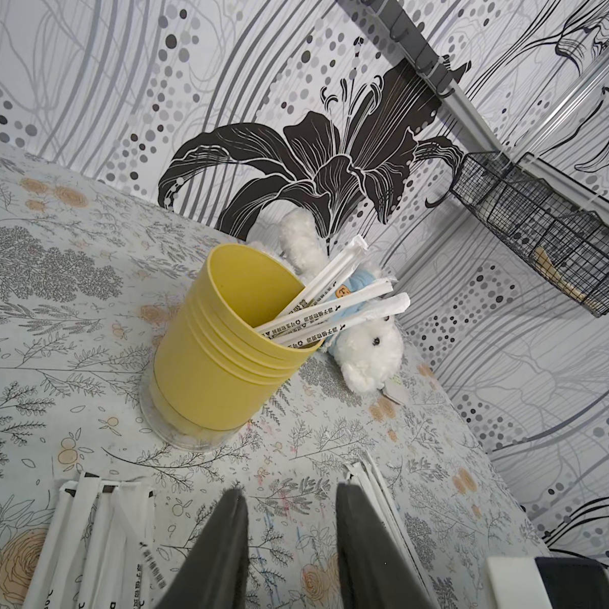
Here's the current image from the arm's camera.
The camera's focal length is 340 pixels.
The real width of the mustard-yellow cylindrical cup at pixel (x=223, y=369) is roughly 0.098 meters.
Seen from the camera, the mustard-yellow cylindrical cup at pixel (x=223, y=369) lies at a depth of 0.256 meters.
